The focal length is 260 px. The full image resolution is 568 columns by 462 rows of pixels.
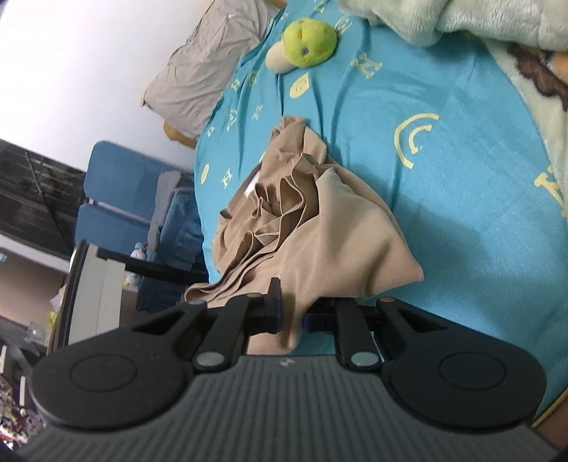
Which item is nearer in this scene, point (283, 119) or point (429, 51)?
point (429, 51)

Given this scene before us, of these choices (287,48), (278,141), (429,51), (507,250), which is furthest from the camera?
(287,48)

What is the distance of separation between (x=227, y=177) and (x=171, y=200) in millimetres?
566

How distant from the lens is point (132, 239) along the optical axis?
1.43 m

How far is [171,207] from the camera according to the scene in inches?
41.83

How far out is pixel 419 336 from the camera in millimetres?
63

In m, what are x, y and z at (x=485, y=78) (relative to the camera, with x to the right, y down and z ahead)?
(0.214, -0.156, 0.197)

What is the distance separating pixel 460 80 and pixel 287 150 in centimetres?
26.8

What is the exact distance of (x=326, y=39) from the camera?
17.49 inches

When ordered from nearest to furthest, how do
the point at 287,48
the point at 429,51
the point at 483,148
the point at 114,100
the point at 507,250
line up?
the point at 507,250 → the point at 483,148 → the point at 429,51 → the point at 287,48 → the point at 114,100

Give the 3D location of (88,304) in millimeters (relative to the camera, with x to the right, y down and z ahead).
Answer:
(-609, 249, 604)

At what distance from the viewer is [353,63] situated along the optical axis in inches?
14.93

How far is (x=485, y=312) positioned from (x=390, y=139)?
0.21m

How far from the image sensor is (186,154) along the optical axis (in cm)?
133.1

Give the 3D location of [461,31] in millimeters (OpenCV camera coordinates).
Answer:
(214, -236, 210)

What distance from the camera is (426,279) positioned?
7.88 inches

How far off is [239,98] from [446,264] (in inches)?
30.45

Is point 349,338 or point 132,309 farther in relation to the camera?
point 132,309

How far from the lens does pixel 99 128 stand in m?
1.07

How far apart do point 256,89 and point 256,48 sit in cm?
30.6

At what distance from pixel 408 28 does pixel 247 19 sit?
91.6cm

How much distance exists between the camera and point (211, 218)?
0.67m

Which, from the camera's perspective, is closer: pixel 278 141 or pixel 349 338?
pixel 349 338
